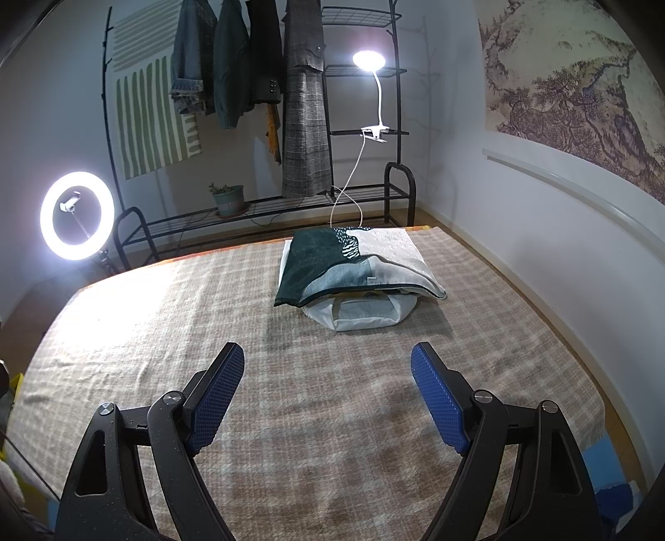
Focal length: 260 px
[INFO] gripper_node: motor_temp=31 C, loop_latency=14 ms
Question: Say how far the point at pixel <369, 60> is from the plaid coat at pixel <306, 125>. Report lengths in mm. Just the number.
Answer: 335

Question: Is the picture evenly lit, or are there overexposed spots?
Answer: Overexposed spots around the lamps

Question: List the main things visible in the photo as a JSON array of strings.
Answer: ["ring light", "clip lamp", "black metal rack", "hanging clothes", "striped cloth", "potted plant", "folded fabric pile", "plaid cloth", "landscape wall picture", "gripper fingers"]

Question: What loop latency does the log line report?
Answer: 14 ms

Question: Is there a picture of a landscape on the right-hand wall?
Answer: Yes, there is

